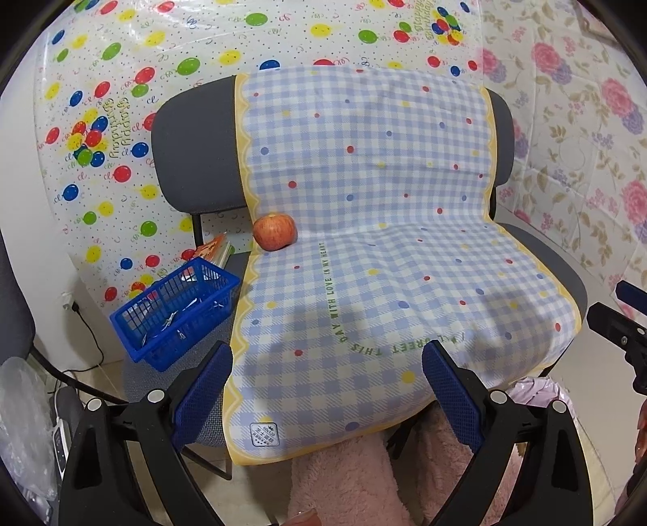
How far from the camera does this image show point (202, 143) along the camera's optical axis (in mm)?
380

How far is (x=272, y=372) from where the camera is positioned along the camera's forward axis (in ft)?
0.851

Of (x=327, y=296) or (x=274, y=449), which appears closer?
(x=274, y=449)

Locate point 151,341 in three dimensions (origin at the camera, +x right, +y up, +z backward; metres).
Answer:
(-0.189, -0.072, -0.217)

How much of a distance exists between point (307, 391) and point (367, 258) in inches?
9.18

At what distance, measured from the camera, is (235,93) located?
0.355m

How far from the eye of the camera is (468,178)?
0.482 meters

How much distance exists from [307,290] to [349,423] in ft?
0.651

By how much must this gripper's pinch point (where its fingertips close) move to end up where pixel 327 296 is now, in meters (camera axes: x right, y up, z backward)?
(0.003, 0.006, -0.215)

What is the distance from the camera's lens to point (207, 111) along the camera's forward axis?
1.173 ft

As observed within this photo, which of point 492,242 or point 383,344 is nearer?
point 383,344

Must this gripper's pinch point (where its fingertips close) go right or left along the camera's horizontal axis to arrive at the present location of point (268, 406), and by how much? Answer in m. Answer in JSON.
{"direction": "left", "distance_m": 0.059}

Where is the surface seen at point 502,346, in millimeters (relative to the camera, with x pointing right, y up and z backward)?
(228, -92, -255)

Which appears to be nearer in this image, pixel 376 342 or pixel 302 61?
pixel 376 342

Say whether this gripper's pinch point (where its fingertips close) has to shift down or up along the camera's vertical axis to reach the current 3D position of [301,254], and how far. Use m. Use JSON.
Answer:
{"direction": "up", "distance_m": 0.073}

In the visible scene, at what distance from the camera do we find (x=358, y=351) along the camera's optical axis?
26.8 centimetres

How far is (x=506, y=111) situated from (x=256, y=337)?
2.440 feet

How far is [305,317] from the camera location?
321 millimetres

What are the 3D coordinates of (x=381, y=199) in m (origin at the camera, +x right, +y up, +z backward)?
(0.115, 0.158, -0.494)

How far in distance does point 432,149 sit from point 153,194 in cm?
64.5

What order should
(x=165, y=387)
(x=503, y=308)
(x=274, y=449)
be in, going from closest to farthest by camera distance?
(x=274, y=449) < (x=165, y=387) < (x=503, y=308)

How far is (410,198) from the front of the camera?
1.656ft

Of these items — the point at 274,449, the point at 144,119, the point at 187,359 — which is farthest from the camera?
the point at 144,119

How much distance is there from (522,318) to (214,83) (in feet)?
2.216

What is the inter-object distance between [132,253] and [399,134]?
719 millimetres

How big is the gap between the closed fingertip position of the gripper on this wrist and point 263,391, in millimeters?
156

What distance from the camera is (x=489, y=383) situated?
0.809ft
